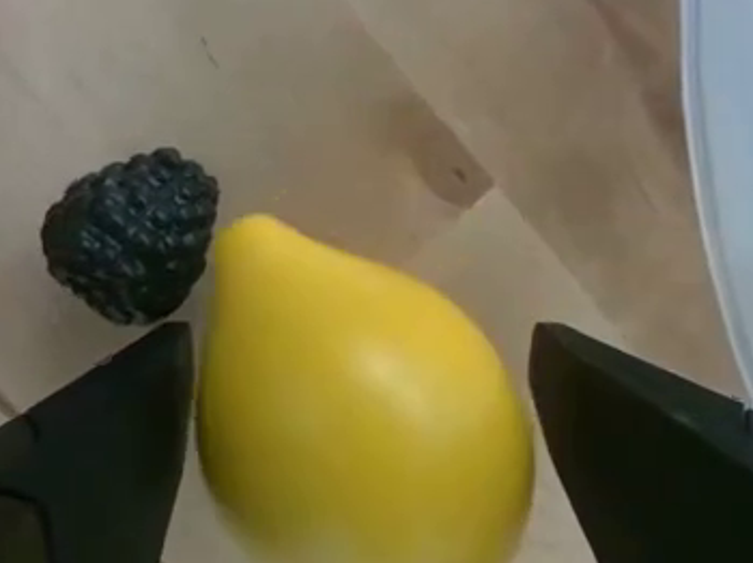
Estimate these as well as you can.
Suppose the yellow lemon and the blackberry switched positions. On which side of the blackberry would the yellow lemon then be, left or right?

left

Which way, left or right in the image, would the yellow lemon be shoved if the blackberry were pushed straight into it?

right

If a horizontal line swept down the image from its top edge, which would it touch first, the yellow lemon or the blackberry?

the blackberry

